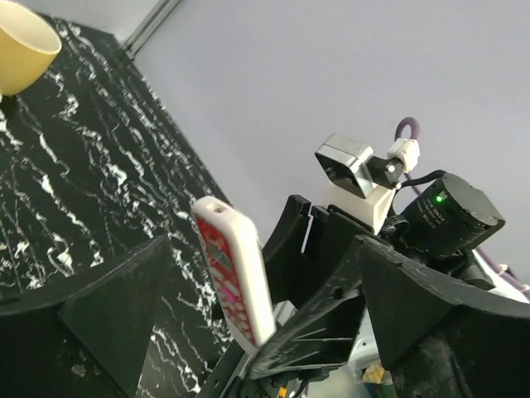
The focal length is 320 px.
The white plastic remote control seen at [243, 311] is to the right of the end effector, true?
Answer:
No
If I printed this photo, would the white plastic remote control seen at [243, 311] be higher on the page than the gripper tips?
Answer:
No
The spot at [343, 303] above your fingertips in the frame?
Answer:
No
